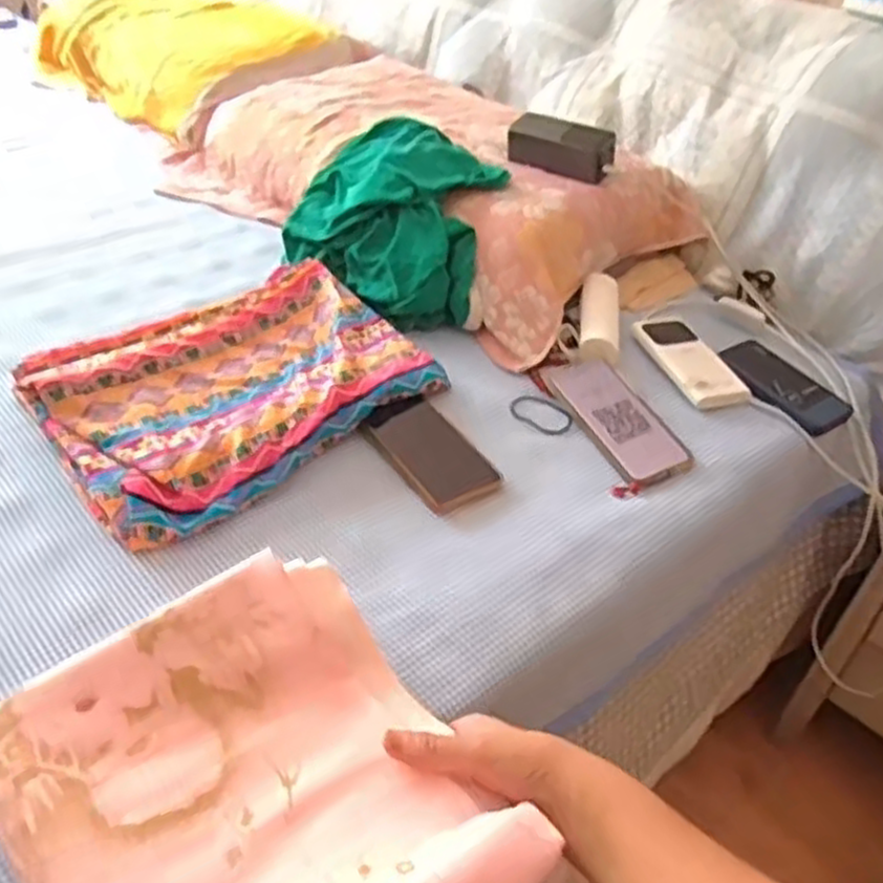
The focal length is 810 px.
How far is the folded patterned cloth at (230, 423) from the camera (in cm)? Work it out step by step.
Opposite edges: (85, 507), (391, 323)
Real size across the line of sight: about 34.7 cm
Size in pixels = sqrt((391 - 85)^2 + (507 - 323)^2) = 357 px
Depth = focal length * real size / size in pixels = 810 * 34.7 / 357 = 78.7 cm
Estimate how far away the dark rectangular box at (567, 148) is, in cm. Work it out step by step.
Opposite edges: (507, 134), (614, 160)
Real size across the line of sight: about 13.5 cm
Size in pixels = sqrt((614 - 507)^2 + (160 - 134)^2) = 110 px
Depth = focal length * real size / size in pixels = 810 * 13.5 / 110 = 99.4 cm
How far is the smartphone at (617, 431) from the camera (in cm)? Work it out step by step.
Opposite edges: (570, 363), (667, 478)
Real size across the line of sight: about 15.2 cm
Size in pixels = sqrt((667 - 570)^2 + (478 - 363)^2) = 150 px
Depth = focal length * real size / size in pixels = 810 * 15.2 / 150 = 82.1 cm
